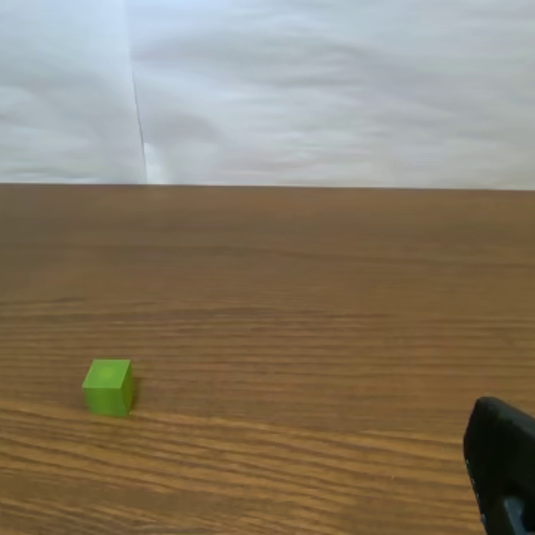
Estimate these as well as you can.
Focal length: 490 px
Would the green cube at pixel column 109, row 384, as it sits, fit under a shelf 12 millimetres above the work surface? No.
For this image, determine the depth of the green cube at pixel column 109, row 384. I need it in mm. In this image, the depth of the green cube at pixel column 109, row 384 is roughly 322 millimetres.
